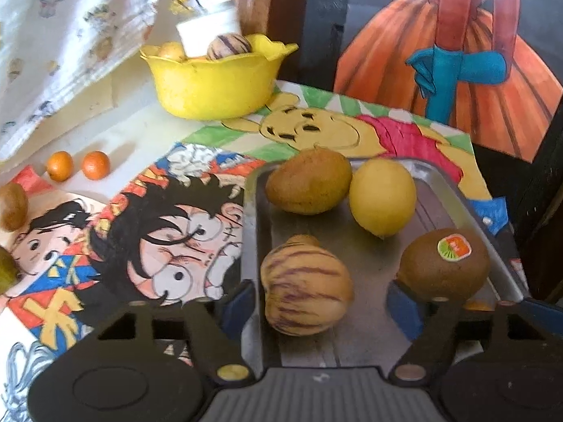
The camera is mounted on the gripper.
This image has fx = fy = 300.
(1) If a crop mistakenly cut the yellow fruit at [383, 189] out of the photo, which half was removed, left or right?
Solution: right
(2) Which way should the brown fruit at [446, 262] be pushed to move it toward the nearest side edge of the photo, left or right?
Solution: right
